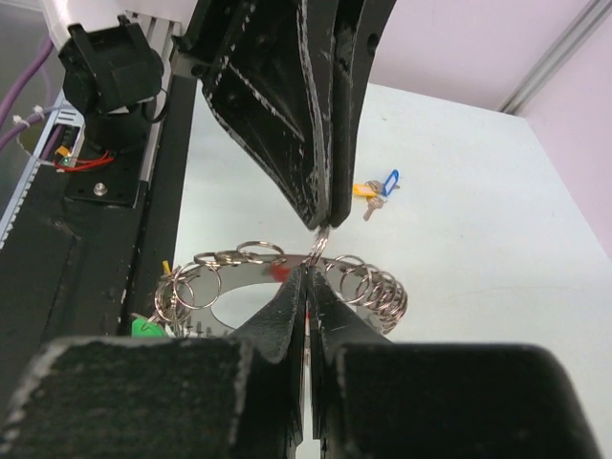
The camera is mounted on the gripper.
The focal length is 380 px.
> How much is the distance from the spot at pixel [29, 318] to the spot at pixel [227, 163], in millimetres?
282
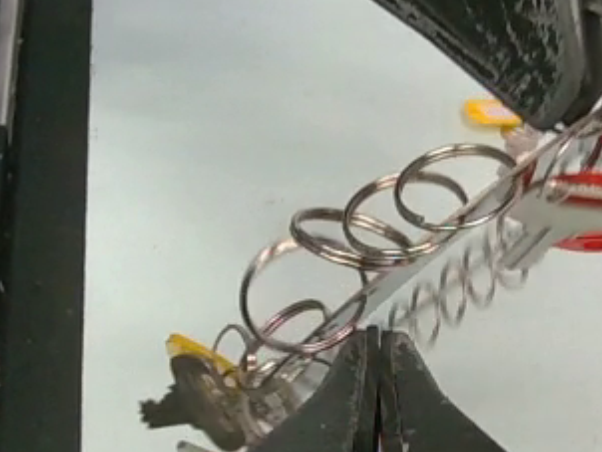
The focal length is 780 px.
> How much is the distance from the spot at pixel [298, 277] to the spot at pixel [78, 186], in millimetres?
125
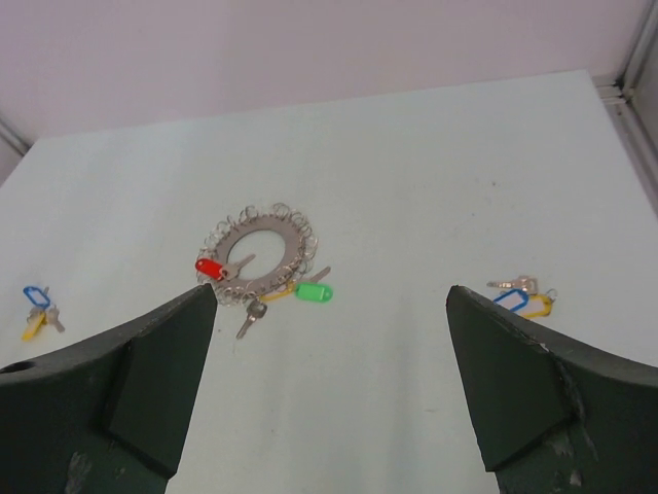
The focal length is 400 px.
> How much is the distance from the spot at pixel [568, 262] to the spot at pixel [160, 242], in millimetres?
562
